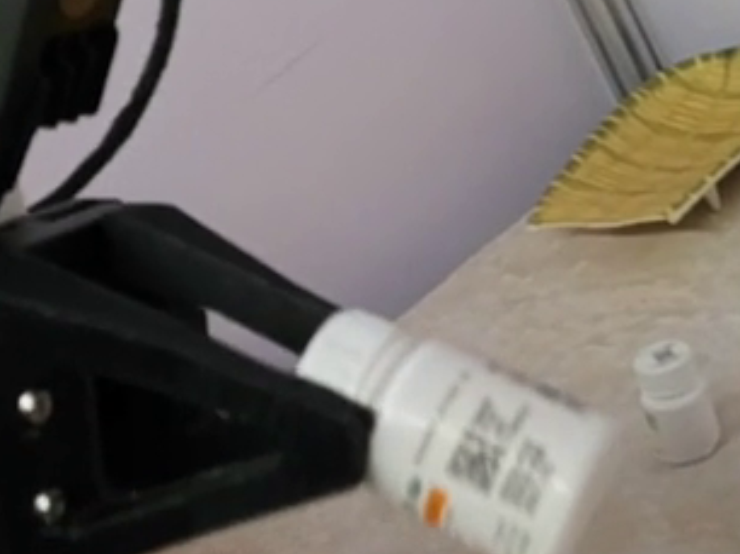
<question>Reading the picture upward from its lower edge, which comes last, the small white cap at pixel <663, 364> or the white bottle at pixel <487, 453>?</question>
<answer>the small white cap</answer>
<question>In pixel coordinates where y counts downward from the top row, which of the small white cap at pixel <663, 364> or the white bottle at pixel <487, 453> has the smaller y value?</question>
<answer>the small white cap</answer>
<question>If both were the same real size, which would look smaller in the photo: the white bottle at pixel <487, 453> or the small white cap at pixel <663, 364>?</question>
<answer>the small white cap</answer>
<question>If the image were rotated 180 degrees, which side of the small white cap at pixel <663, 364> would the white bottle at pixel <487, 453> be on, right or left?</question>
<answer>right</answer>
